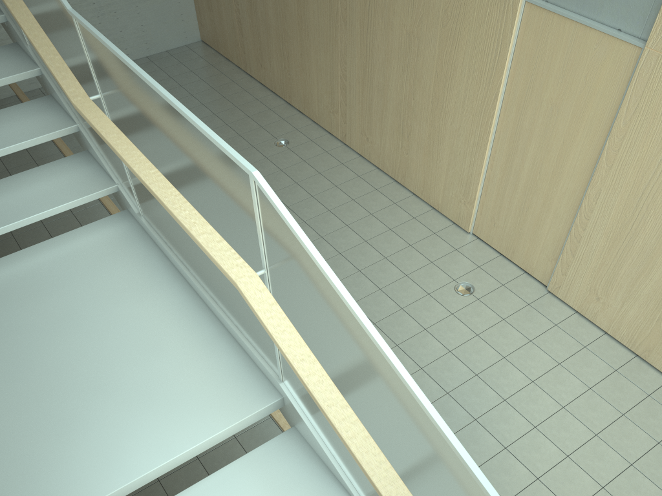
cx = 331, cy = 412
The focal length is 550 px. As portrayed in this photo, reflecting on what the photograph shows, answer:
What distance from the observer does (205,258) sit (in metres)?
2.53

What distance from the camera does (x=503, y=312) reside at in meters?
4.98

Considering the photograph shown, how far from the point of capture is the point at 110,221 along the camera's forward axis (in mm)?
3277

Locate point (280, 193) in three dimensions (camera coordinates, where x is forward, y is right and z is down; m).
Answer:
(6.11, -0.56, -2.44)

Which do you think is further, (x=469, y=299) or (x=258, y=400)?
(x=469, y=299)

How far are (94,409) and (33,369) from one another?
16.7 inches

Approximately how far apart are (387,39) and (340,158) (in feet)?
4.68

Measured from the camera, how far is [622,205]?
4.11 m

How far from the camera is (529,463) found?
4.08 m

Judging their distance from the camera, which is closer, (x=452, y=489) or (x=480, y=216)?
(x=452, y=489)

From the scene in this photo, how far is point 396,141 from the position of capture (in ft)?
19.2

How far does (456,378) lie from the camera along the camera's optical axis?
455 centimetres

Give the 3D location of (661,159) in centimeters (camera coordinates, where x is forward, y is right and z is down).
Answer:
(372, 224, -172)

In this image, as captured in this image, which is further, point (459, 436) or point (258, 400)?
point (459, 436)

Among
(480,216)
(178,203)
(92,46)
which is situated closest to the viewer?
(178,203)

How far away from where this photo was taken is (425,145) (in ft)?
18.1

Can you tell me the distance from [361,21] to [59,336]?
4.69 m

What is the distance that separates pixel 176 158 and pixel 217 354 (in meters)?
0.87

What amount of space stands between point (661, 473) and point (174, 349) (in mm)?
3529

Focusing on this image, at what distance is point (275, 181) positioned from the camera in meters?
6.24

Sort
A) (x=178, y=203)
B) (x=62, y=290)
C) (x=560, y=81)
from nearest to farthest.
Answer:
(x=178, y=203) → (x=62, y=290) → (x=560, y=81)

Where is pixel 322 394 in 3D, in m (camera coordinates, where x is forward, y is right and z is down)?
(1.70, -0.03, -0.06)

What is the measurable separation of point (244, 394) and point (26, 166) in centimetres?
585
